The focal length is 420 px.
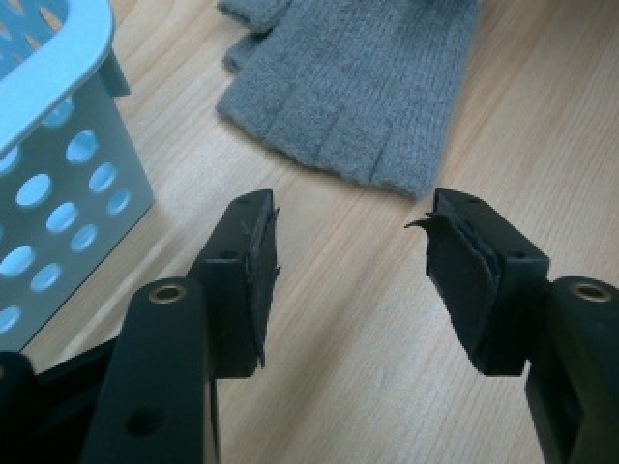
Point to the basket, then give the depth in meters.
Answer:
(22, 165), 0.093 meters

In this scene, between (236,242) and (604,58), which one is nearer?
(236,242)

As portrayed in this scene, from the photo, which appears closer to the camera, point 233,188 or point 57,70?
point 57,70

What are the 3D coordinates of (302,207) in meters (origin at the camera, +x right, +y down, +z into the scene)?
(-0.002, -0.009, 0.163)

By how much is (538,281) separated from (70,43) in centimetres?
9.9

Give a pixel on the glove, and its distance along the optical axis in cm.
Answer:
[370, 87], 18.0 cm

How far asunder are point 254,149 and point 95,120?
73 mm

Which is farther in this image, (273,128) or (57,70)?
(273,128)

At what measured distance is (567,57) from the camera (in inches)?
8.16

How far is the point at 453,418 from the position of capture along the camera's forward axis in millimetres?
137

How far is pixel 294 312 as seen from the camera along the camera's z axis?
0.482 ft

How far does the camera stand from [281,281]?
0.495 ft

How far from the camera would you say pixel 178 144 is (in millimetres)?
170

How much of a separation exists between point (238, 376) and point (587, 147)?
0.608 feet

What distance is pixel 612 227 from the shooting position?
6.70 inches

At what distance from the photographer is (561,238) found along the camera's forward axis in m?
0.17

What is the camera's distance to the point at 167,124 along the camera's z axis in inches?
6.81

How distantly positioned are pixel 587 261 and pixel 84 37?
0.596 feet

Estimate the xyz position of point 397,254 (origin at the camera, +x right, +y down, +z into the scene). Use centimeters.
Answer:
(3.3, 0.8, 15.9)
